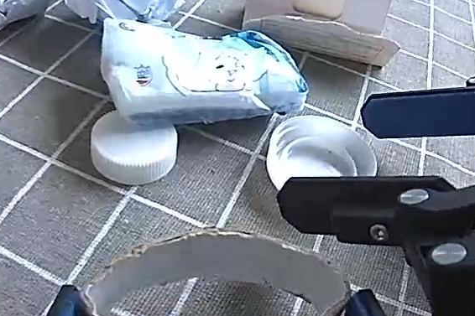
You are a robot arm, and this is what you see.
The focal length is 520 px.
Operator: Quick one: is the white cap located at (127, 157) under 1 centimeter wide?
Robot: no
